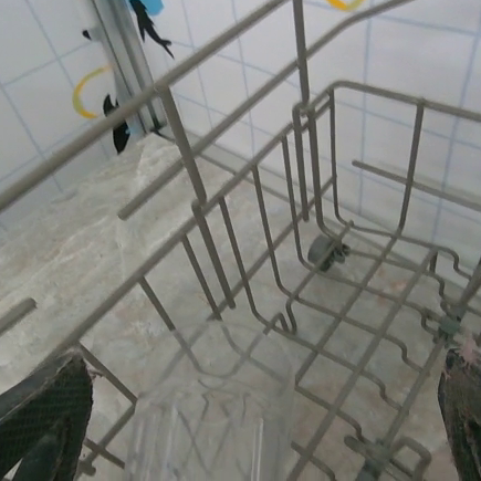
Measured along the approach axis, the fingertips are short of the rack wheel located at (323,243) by 24.9 centimeters.
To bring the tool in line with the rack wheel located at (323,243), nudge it right.
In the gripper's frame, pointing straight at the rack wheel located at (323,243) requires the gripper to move down.
